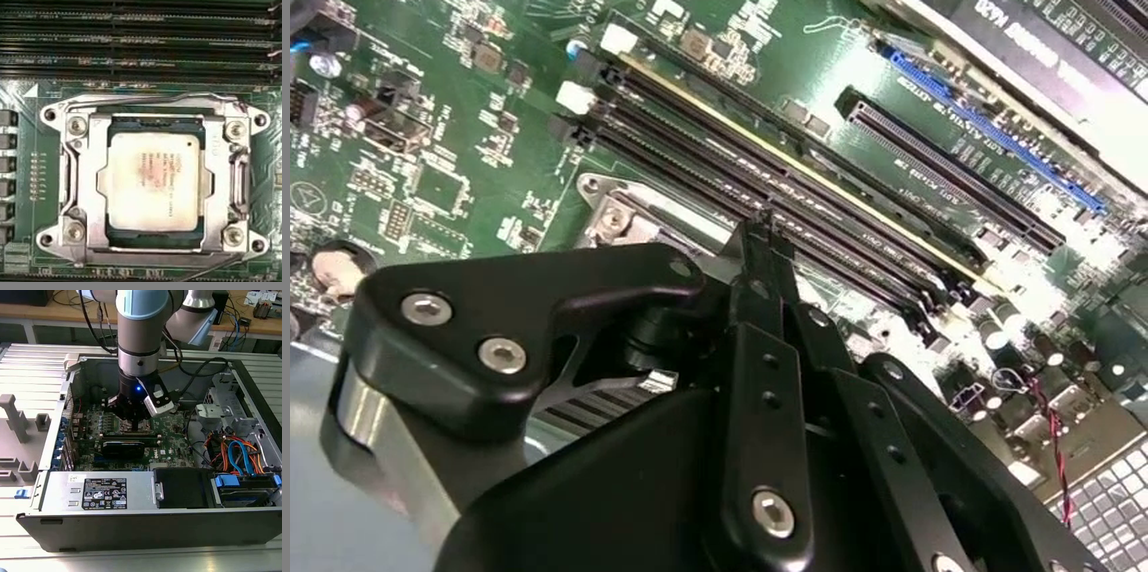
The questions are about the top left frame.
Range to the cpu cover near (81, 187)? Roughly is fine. The cpu cover near (81, 187) sits about 19 cm away.
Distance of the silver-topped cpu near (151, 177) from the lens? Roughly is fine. About 19 cm.
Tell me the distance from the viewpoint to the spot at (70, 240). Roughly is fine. About 19 cm.
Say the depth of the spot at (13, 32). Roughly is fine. Depth: 19 cm.
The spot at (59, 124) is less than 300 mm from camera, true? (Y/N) Y
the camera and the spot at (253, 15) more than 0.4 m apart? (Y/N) N
